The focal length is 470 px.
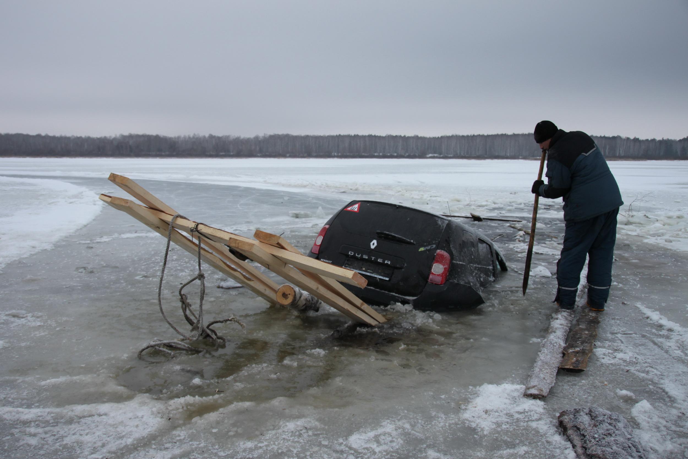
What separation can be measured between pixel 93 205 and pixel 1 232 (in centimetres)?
472

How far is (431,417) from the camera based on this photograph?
2.93m

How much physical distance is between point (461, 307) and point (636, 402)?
1.97m

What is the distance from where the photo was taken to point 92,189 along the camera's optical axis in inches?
733

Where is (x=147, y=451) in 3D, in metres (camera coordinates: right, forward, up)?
(-1.05, 2.50, -1.18)

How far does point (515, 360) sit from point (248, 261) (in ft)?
15.4

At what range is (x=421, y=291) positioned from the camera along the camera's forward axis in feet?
15.2

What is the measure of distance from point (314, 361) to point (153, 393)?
119cm

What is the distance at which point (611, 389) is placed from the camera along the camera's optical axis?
331cm

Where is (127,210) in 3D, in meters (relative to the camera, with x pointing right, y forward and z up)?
(-1.72, 3.74, 0.15)

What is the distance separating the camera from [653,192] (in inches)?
768

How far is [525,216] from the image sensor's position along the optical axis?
1346 cm

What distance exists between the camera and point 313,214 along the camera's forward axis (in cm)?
1249

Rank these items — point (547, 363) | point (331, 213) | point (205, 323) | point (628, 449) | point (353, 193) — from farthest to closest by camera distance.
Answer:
point (353, 193), point (331, 213), point (205, 323), point (547, 363), point (628, 449)

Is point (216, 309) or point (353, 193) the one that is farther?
point (353, 193)

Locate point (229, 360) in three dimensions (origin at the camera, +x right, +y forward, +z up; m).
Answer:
(-0.91, 3.72, -1.03)

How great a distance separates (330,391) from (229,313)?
2049 mm

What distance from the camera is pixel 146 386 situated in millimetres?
3248

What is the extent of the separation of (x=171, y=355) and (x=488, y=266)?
3726mm

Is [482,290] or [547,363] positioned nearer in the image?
[547,363]

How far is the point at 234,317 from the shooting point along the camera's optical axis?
404 centimetres

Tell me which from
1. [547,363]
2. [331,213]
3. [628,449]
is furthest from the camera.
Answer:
[331,213]
